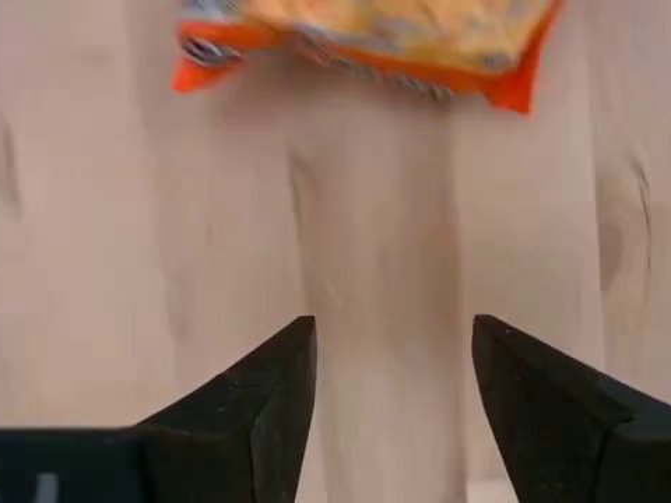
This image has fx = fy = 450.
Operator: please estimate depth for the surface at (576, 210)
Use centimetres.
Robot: 13.0
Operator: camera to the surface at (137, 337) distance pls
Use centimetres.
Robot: 14.9
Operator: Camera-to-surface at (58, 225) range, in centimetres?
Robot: 14.9
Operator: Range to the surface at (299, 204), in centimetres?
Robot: 13.9
